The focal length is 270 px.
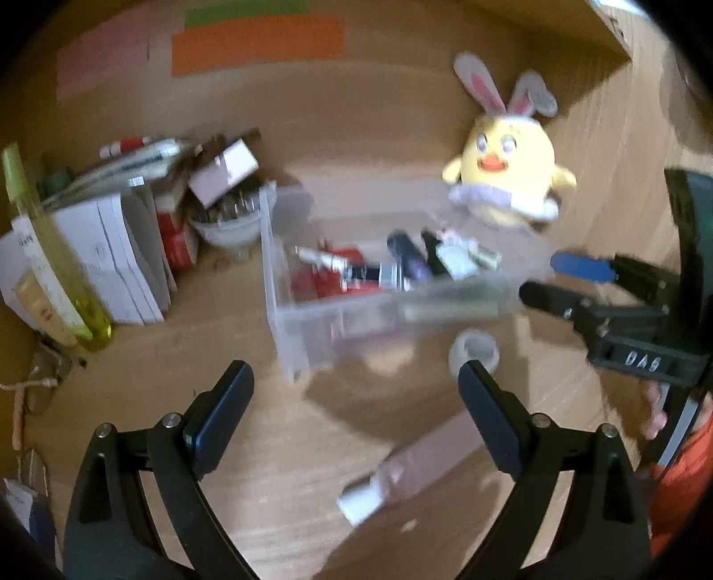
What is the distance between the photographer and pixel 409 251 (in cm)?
26.9

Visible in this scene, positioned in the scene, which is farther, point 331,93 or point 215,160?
point 331,93

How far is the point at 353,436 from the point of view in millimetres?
166

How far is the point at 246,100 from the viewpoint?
25.0cm

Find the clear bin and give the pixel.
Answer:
(285, 330)

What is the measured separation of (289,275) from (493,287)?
7.45 inches

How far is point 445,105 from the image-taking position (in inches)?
13.25

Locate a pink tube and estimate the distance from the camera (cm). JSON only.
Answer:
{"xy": [414, 473], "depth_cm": 14.1}

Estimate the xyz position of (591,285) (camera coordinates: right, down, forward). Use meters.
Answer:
(0.355, -0.005, 0.299)

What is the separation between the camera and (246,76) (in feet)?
0.750

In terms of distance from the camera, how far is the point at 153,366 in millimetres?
183

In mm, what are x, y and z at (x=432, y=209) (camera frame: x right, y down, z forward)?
(95, -98, 322)

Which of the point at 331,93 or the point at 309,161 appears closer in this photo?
the point at 331,93

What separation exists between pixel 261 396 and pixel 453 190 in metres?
0.307

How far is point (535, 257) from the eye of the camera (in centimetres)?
23.7

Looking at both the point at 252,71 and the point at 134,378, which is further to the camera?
the point at 252,71

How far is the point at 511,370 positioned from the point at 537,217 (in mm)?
210

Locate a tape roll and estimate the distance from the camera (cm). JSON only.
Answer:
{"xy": [474, 350], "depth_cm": 20.2}

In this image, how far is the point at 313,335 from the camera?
16.2 cm

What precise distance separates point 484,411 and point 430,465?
3.71 inches

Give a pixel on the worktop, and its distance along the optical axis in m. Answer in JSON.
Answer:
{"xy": [250, 446], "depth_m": 0.153}
